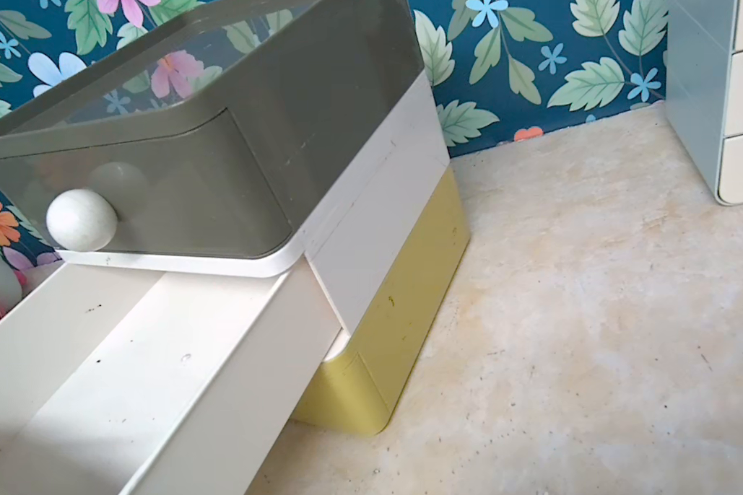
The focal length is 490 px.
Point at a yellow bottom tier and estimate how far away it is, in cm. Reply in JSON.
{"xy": [397, 322], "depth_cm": 31.8}
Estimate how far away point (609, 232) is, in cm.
38.4
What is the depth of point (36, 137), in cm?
22.9
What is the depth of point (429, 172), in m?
0.352
